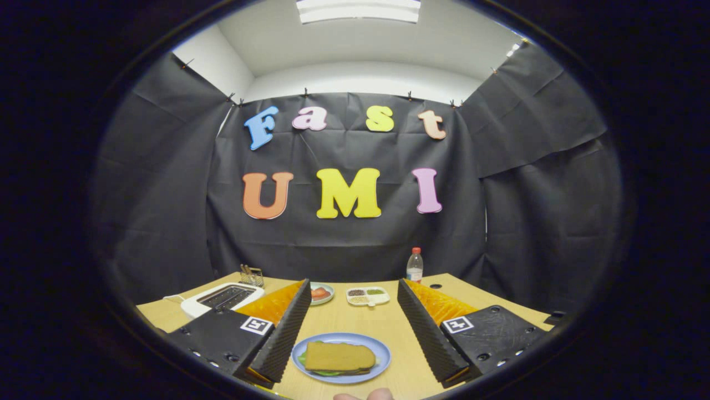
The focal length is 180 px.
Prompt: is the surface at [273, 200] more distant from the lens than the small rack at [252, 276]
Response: yes

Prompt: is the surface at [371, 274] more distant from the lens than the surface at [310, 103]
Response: no

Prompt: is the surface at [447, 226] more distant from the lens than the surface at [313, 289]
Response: yes

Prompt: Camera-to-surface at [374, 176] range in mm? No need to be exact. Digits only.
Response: 1037

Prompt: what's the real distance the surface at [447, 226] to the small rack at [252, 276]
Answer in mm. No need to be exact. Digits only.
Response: 1095

